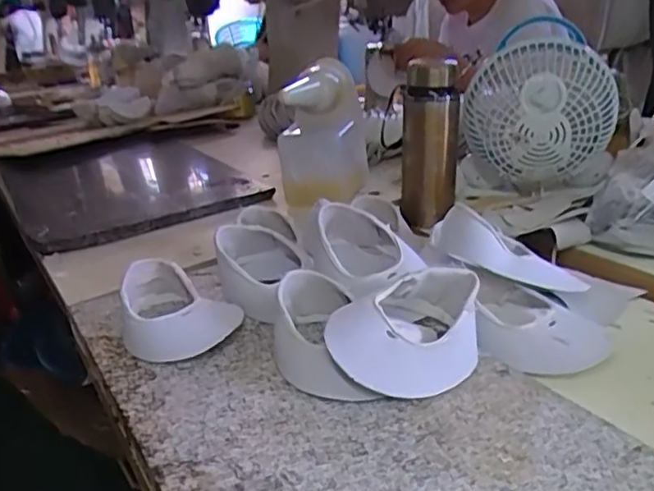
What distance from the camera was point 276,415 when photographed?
0.507m

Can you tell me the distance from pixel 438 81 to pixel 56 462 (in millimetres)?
1162

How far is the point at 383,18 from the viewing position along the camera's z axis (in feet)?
4.954

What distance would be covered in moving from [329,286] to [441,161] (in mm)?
377

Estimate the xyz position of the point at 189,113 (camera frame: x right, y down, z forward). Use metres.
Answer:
(-0.381, -0.366, 1.753)

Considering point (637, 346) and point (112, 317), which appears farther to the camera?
point (112, 317)

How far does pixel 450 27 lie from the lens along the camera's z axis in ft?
5.545

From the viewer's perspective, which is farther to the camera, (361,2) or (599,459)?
(361,2)

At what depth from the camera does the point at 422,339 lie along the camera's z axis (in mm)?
545

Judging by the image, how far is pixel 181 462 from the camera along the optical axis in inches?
18.25

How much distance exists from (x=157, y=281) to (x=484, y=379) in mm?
363

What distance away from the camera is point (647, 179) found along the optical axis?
0.724m

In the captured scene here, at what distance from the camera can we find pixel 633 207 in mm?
719

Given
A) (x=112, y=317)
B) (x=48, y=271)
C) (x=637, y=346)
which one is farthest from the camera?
(x=48, y=271)

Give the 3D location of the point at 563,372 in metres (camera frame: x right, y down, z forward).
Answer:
(0.207, 0.111, 0.568)

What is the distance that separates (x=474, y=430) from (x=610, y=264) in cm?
37.4

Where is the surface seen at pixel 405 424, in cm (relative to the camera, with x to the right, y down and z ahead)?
(6.0, 13.6, 48.8)

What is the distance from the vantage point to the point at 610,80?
0.913 m

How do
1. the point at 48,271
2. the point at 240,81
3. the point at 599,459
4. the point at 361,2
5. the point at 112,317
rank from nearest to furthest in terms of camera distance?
the point at 599,459 < the point at 112,317 < the point at 48,271 < the point at 361,2 < the point at 240,81

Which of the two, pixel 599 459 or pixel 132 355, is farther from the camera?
pixel 132 355

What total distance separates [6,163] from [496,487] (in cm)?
131.4

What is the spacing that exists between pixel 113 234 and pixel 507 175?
0.590 metres

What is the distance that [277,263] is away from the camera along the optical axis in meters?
0.750
